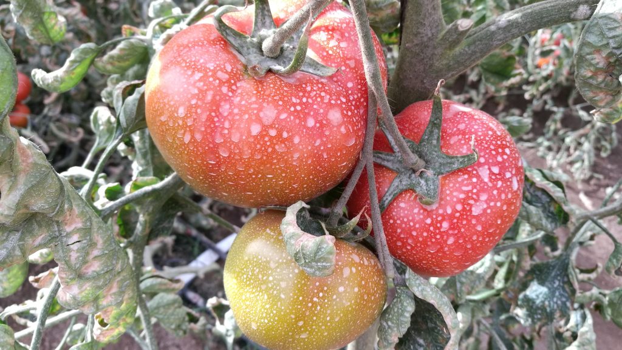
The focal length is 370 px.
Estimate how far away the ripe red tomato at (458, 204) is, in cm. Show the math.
Opposite edges: (450, 100), (450, 276)
True span ≈ 6.9 cm
Span in the image = 276 − 100 = 176 px
Depth = focal length × true span / span in the image = 370 × 6.9 / 176 = 14.5 cm
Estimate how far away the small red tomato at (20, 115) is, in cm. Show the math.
Opposite edges: (19, 103), (19, 127)
True span ≈ 3.9 cm
Span in the image = 127 − 103 = 24 px
Depth = focal length × true span / span in the image = 370 × 3.9 / 24 = 60.1 cm
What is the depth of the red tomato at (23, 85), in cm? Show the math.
Opposite edges: (22, 72), (20, 102)
True span ≈ 4.8 cm
Span in the image = √((22 − 20)² + (102 − 72)²) = 30 px
Depth = focal length × true span / span in the image = 370 × 4.8 / 30 = 59.2 cm
